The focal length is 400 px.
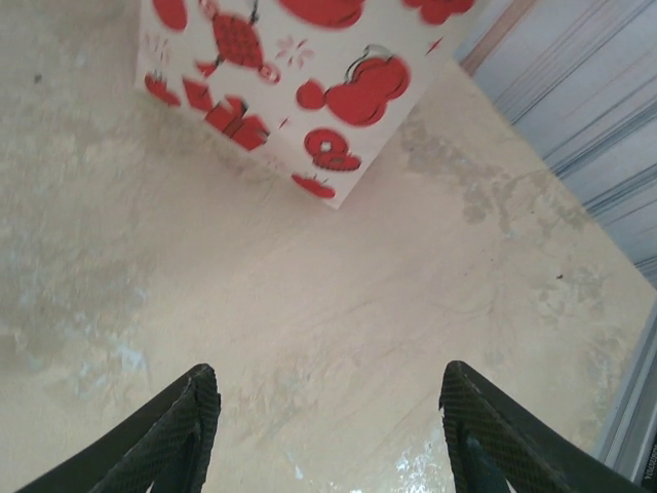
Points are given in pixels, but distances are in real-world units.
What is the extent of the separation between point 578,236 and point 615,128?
6.60 inches

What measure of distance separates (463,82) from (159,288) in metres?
0.51

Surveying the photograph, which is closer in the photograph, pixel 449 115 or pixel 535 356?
pixel 535 356

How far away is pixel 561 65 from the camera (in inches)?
22.04

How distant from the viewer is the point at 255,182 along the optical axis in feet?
1.16

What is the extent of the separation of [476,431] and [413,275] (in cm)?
30.7

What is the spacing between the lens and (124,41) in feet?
1.19

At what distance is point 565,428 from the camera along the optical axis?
14.53 inches

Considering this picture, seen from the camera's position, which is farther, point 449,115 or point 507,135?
point 507,135

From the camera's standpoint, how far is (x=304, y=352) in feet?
0.99

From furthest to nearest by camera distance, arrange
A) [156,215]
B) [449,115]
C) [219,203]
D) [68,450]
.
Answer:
[449,115] → [219,203] → [156,215] → [68,450]

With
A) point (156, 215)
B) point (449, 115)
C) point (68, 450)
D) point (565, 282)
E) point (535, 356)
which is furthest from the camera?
point (449, 115)

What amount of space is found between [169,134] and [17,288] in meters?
0.16

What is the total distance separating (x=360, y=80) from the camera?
0.25 metres

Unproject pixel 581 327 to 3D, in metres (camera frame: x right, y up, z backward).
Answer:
(0.287, -0.093, -0.442)

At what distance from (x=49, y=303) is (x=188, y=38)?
0.20 metres

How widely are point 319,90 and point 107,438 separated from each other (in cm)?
24.4

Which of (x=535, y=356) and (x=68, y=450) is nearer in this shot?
(x=68, y=450)

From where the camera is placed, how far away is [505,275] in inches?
16.89

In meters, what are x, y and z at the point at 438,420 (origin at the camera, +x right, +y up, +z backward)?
(0.092, -0.142, -0.321)

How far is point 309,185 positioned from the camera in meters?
0.35

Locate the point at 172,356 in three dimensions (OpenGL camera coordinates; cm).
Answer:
(-10.0, -7.5, -26.4)

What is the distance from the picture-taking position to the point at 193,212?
316 millimetres
